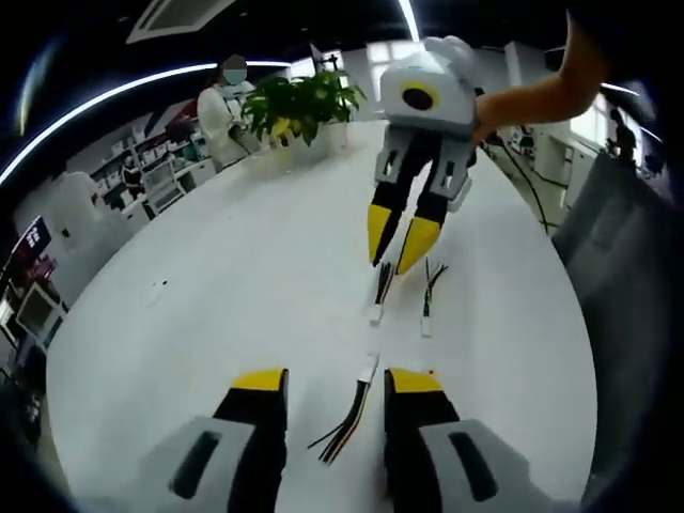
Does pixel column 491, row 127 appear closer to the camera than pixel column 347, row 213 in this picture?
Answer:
yes
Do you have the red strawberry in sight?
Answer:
no
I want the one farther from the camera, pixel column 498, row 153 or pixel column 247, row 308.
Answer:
pixel column 498, row 153
